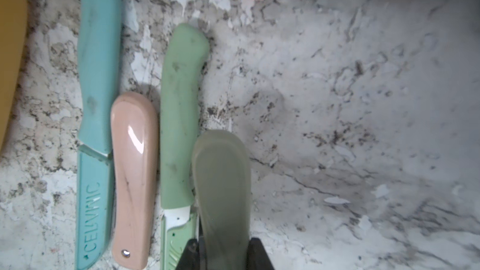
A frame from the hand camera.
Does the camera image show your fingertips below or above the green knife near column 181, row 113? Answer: In the camera image, the fingertips are below the green knife near column 181, row 113.
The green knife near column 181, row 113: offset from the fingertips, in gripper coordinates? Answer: Go 1.8cm to the left, 5.4cm up and 2.7cm forward.
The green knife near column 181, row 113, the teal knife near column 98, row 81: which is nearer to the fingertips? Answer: That would be the green knife.
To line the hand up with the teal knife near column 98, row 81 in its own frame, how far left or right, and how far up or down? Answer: To center the teal knife near column 98, row 81 on the tool axis, the gripper moves 5.8cm to the left and 6.6cm up.
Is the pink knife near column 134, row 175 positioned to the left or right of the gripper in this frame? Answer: That's left.
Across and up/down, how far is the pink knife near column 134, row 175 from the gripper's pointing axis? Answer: To center the pink knife near column 134, row 175 on the tool axis, the gripper moves 4.4cm to the left and 2.4cm up.
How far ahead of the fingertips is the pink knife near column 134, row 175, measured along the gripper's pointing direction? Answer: Roughly 2.3cm ahead of the tips.
